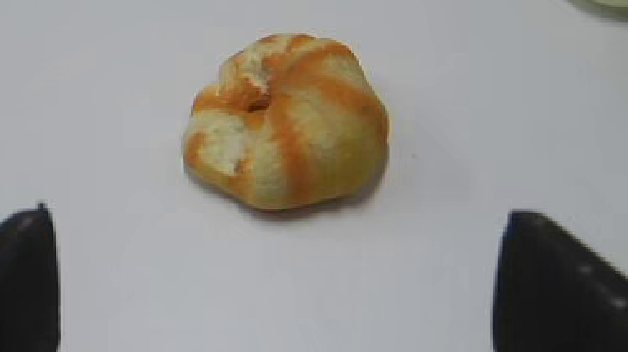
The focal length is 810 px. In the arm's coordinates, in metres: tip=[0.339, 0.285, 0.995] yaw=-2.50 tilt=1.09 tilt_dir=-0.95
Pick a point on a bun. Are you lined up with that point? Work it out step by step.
Bun: pixel (286, 122)
Going straight down, the gripper lands: below the picture
Gap right in the picture: about 0.018 m
Gap up in the picture: about 0.188 m
Picture right, in the arm's axes = (cos(yaw), sin(yaw)) = (cos(-2.50), sin(-2.50)) = (-0.801, -0.598)
Picture up, in the arm's axes = (-sin(yaw), cos(yaw)) = (0.598, -0.801)
Move = gap right * picture right + gap up * picture up = 0.018 * (-0.801, -0.598) + 0.188 * (0.598, -0.801) = (0.098, -0.161) m
Goal = tip + move = (0.339, 0.285) + (0.098, -0.161) = (0.437, 0.124) m
Length of the move = sqrt(0.098^2 + (-0.161)^2) = 0.188 m
Lined up (within 0.02 m)? 0.188 >= 0.02, so no
